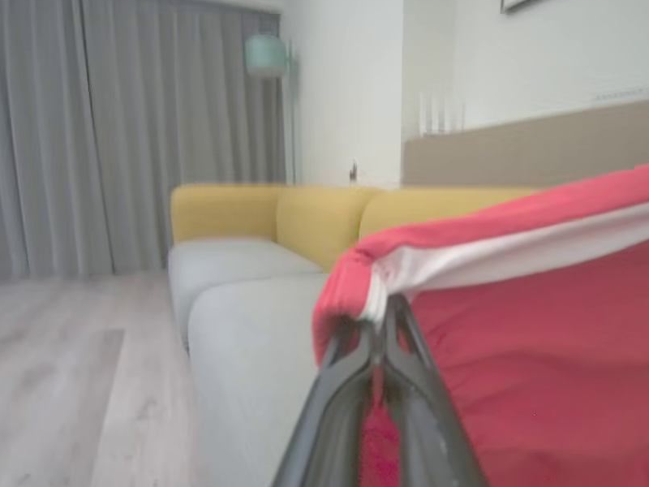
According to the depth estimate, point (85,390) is 1.39 m from the camera.
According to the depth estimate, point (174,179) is 3.31 m from the camera.
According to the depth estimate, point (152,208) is 3.29 m from the camera.
